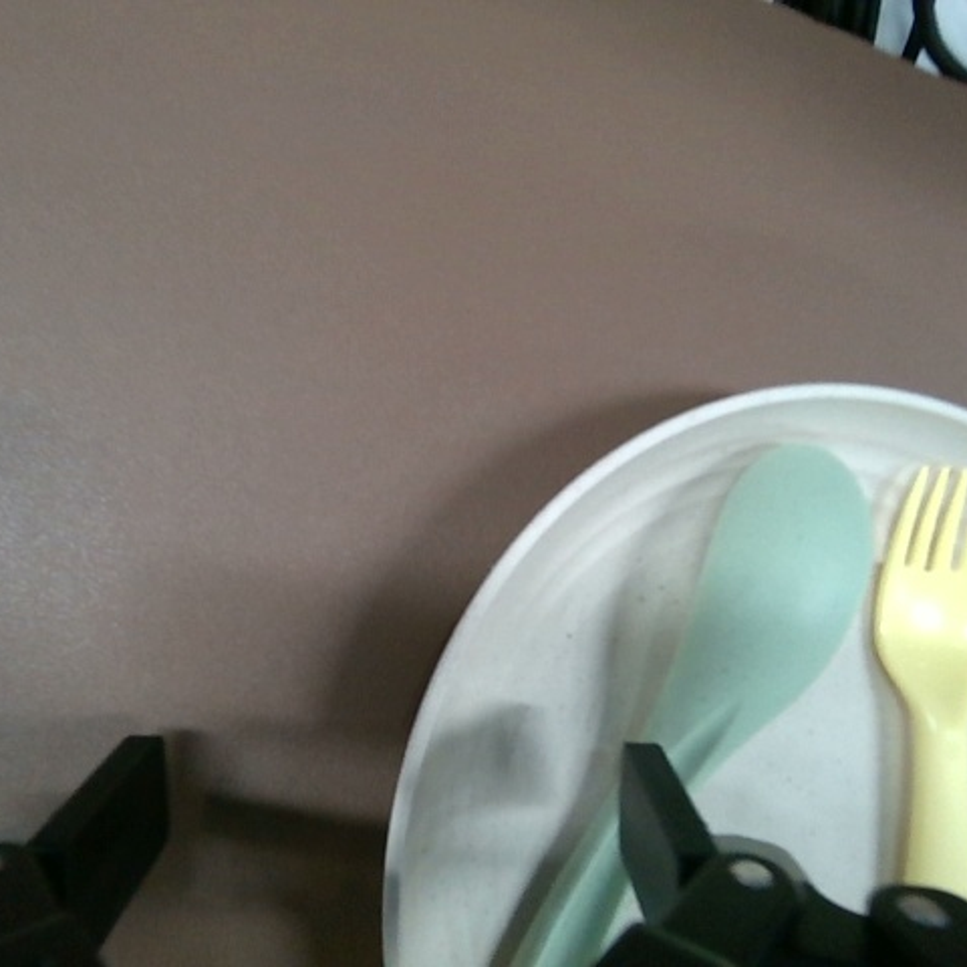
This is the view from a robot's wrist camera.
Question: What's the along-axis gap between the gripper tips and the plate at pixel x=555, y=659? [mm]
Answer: 9 millimetres

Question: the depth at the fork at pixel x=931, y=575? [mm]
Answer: 186 millimetres

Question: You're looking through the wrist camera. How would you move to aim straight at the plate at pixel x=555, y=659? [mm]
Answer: Right by 35 millimetres; up by 25 millimetres

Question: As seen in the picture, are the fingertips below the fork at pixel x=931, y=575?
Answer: Yes

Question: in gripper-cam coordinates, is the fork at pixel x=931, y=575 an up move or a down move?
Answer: Up

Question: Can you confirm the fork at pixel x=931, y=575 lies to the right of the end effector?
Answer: Yes

